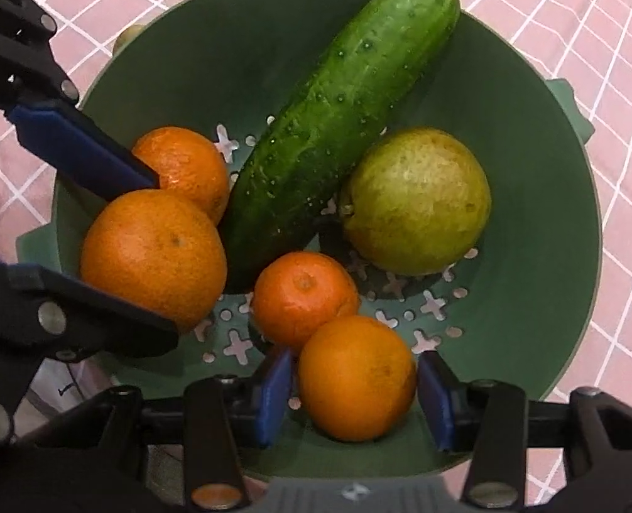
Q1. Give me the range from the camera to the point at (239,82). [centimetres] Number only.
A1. 20.1

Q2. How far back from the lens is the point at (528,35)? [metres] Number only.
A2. 0.279

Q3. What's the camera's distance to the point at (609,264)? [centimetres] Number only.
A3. 23.4

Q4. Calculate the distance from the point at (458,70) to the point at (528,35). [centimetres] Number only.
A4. 15.2

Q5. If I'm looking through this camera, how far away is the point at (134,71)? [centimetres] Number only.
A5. 15.3

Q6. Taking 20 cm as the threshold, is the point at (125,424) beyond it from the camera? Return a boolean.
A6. False

